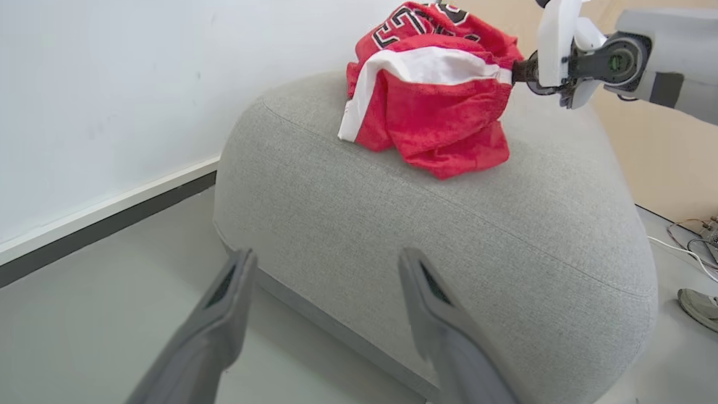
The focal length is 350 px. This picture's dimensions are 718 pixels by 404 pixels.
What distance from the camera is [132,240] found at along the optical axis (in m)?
0.601

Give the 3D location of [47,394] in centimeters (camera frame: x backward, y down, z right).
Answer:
(-36.3, 23.4, -38.0)

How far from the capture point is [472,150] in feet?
1.320

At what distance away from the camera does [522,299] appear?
36.6cm

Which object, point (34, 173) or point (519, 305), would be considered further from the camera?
point (34, 173)

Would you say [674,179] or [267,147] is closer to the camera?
[267,147]

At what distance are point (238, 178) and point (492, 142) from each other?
31.3 cm

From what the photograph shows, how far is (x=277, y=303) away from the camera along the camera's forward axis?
595 millimetres

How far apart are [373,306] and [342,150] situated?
0.636ft

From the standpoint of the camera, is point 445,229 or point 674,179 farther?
point 674,179

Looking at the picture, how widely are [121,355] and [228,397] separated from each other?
0.160 metres

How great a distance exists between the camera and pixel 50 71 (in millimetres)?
404

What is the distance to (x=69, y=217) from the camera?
1.663 feet

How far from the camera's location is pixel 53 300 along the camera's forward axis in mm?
459

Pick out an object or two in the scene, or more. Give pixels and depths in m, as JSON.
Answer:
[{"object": "jersey", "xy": [434, 103], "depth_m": 0.373}, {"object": "sofa", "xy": [434, 222], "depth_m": 0.386}]

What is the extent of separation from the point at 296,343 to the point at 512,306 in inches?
13.14

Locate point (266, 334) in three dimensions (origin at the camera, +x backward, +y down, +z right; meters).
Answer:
(-0.539, 0.213, -0.147)

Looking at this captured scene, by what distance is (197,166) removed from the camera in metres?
0.734
